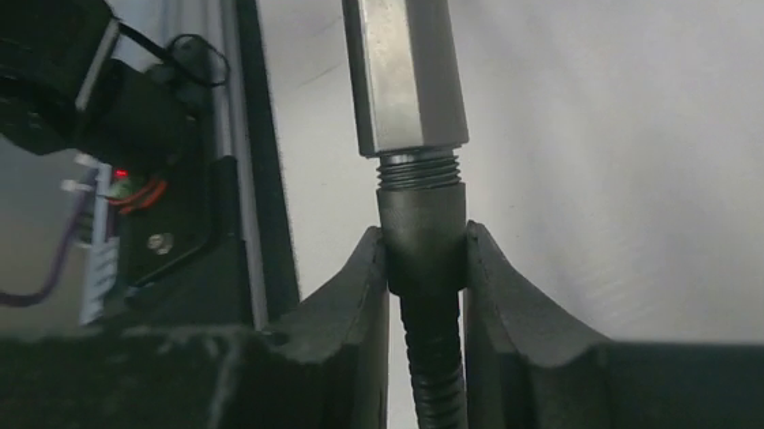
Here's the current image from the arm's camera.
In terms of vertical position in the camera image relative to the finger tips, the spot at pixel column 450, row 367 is further down.
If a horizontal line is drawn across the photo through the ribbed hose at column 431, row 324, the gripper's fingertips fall above it.
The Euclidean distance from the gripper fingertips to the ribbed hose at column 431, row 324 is 29 millimetres.
